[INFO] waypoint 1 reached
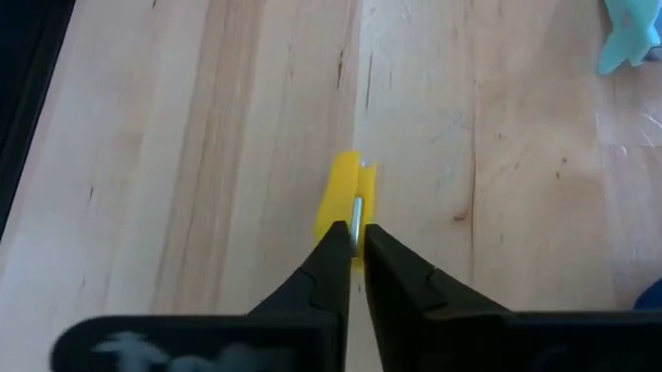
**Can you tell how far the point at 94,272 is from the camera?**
Its depth is about 0.117 m.

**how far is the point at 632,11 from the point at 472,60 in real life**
The distance is about 0.050 m.

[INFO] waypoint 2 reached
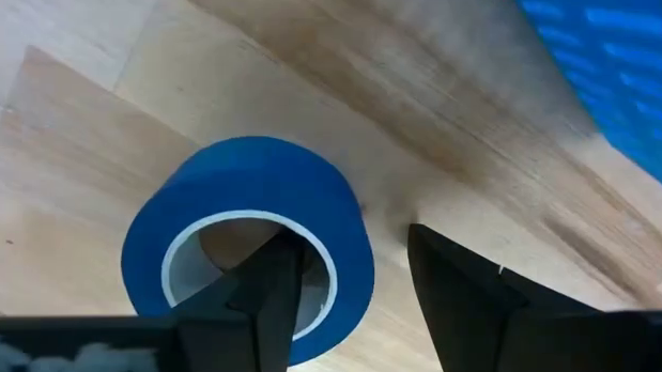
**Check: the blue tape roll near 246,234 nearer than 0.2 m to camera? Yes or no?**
yes

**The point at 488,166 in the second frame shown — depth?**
I'd say 0.100 m.

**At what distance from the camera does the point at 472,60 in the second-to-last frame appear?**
It's about 0.125 m away.

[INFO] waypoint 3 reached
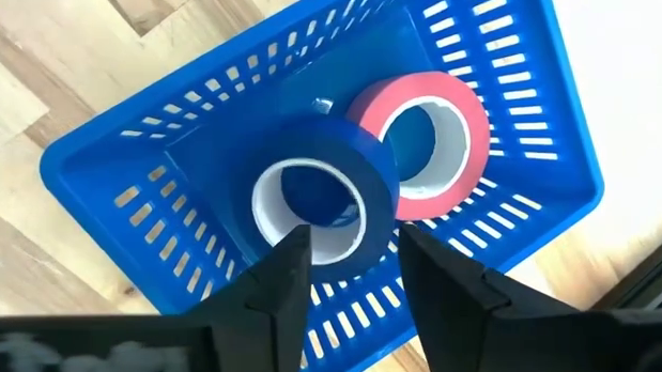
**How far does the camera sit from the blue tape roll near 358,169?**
Roughly 0.115 m.

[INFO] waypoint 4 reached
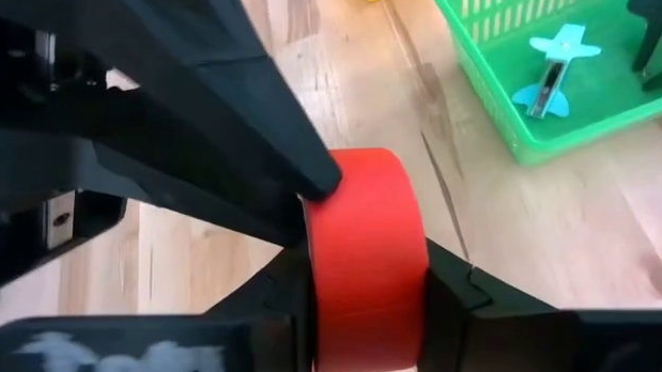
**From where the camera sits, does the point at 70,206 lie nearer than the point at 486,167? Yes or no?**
yes

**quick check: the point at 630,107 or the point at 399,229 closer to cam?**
The point at 399,229, by the look of it.

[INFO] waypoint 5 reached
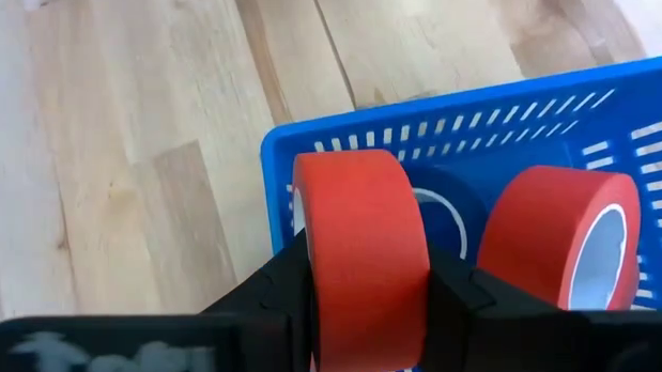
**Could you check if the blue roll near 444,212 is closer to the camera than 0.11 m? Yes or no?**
no

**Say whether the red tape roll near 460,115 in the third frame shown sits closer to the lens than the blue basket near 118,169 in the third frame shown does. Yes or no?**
no

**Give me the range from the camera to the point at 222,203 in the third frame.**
Around 0.155 m.

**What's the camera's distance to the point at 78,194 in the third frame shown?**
About 0.094 m.

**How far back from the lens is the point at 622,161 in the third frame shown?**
Roughly 0.206 m.

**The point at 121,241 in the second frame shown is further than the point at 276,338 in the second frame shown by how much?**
By about 0.028 m.

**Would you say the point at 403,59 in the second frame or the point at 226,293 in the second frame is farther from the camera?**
Looks like the point at 403,59 in the second frame.

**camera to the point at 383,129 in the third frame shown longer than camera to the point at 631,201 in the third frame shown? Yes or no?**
no

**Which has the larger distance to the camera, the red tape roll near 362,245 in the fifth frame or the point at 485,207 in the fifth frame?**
The point at 485,207 in the fifth frame is the farther one.

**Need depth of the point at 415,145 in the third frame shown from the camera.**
About 0.167 m.

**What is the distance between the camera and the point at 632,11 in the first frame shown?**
Its depth is about 0.113 m.

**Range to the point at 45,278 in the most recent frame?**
Its depth is about 0.193 m.

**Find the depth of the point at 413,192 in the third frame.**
Around 0.156 m.

